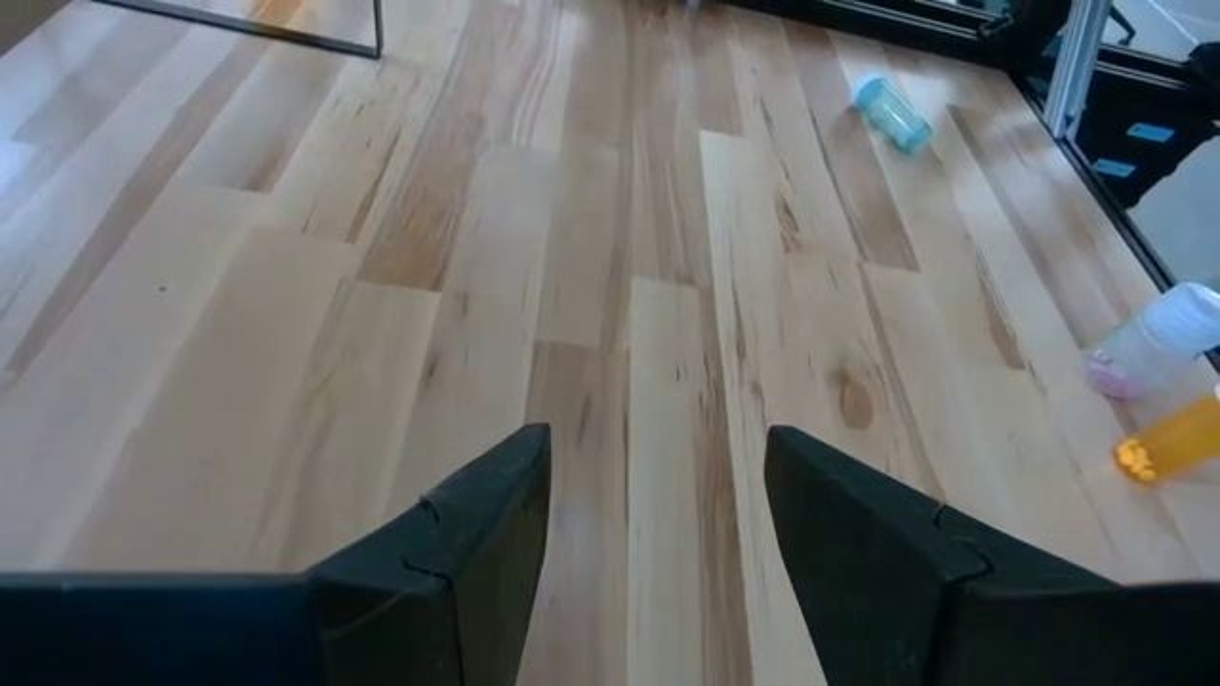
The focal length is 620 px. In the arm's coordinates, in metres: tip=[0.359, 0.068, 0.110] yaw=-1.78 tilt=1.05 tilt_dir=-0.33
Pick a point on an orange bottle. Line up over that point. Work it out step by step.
Orange bottle: at (1167, 448)
Where the gripper would land: (570, 645)
Error right in the picture ~ 0.279 m
Error up in the picture ~ 0.092 m
Picture right, in the arm's axes = (cos(yaw), sin(yaw)) = (cos(-1.78), sin(-1.78)) = (-0.208, -0.978)
Picture up, in the arm's axes = (-sin(yaw), cos(yaw)) = (0.978, -0.208)
Move = error right * picture right + error up * picture up = 0.279 * (-0.208, -0.978) + 0.092 * (0.978, -0.208) = (0.032, -0.292) m
New position = tip + move = (0.359, 0.068) + (0.032, -0.292) = (0.391, -0.224) m
Length of the move = sqrt(0.032**2 + (-0.292)**2) = 0.294 m
Lined up before moving (within 0.02 m)? 0.294 >= 0.02, so no
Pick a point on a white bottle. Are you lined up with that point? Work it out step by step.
White bottle: at (1150, 349)
Where the gripper would land: (570, 645)
Error right in the picture ~ 0.284 m
Error up in the picture ~ 0.140 m
Picture right, in the arm's axes = (cos(yaw), sin(yaw)) = (cos(-1.78), sin(-1.78)) = (-0.208, -0.978)
Picture up, in the arm's axes = (-sin(yaw), cos(yaw)) = (0.978, -0.208)
Move = error right * picture right + error up * picture up = 0.284 * (-0.208, -0.978) + 0.140 * (0.978, -0.208) = (0.078, -0.307) m
New position = tip + move = (0.359, 0.068) + (0.078, -0.307) = (0.437, -0.239) m
Length of the move = sqrt(0.078**2 + (-0.307)**2) = 0.317 m
Lined up (within 0.02 m)? 0.317 >= 0.02, so no
